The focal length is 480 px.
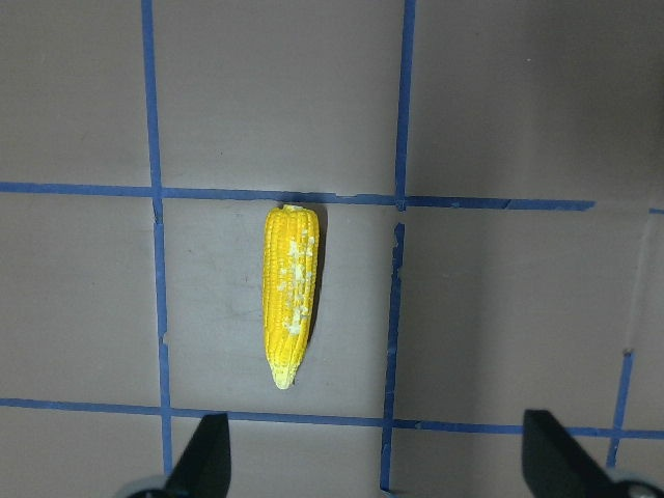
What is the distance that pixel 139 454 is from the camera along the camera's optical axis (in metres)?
0.536

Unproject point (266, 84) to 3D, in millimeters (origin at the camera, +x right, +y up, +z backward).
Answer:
(-64, 155, -449)

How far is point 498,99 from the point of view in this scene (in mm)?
443

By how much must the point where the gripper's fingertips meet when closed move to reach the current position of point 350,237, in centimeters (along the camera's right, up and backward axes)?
(0.3, 7.1, -31.6)

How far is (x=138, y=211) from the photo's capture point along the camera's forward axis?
0.478 meters

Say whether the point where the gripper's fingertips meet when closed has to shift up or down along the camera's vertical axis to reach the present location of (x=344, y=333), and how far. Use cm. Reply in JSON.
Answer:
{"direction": "down", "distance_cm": 2.8}

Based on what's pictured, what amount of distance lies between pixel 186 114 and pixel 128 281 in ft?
0.591

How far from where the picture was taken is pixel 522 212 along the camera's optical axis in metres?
0.463

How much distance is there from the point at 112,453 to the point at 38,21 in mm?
451

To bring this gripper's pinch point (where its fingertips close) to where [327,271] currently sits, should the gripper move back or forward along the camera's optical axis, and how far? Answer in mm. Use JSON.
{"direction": "forward", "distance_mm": 324}

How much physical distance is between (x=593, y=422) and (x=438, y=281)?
228 millimetres

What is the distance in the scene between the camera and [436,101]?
0.445 metres

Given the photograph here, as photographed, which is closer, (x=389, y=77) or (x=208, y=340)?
(x=389, y=77)

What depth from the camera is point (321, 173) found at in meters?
0.464

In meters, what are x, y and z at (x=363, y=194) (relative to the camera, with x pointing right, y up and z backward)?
(0.028, 0.055, -0.466)

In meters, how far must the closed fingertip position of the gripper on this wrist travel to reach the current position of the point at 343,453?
0.400

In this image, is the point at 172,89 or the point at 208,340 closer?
the point at 172,89

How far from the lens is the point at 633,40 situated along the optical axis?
427 millimetres

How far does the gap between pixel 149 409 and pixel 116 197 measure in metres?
0.231

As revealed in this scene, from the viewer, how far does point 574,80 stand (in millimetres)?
437

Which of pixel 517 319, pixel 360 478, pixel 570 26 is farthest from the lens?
pixel 360 478

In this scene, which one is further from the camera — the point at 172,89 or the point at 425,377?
the point at 425,377

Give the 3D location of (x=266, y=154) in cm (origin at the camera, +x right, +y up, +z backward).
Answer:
(-6.6, 9.3, -46.2)

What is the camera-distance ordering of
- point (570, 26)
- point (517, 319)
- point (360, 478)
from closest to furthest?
1. point (570, 26)
2. point (517, 319)
3. point (360, 478)

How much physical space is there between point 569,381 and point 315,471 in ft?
0.940

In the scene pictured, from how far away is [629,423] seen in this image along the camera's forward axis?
1.655 ft

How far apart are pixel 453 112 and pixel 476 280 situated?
16.4 cm
